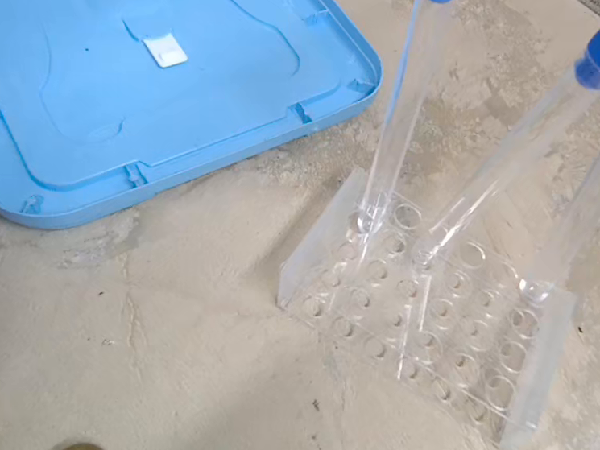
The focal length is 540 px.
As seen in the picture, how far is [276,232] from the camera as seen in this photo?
309 mm

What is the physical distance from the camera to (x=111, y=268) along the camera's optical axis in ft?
0.95

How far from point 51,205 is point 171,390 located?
0.374 feet

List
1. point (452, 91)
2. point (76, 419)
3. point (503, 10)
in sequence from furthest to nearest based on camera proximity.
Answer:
point (503, 10) → point (452, 91) → point (76, 419)

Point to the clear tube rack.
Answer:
(435, 324)

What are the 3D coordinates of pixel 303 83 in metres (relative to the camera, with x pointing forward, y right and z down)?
(0.366, 0.004, -0.088)

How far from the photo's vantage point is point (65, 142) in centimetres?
32.1

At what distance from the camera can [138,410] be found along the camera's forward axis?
9.98 inches

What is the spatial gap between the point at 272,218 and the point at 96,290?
0.10 metres

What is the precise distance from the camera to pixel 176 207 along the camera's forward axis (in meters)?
0.31

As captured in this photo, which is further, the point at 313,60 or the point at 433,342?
the point at 313,60

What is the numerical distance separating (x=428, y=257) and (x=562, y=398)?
0.331 ft

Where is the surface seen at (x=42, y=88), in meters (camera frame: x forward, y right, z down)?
(0.340, -0.146, -0.074)

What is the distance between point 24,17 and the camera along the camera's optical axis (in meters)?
0.37

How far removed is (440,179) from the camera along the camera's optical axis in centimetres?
34.0

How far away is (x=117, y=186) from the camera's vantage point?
12.26 inches

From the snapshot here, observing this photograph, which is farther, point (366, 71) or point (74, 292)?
point (366, 71)

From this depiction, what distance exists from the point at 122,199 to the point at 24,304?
0.06 m
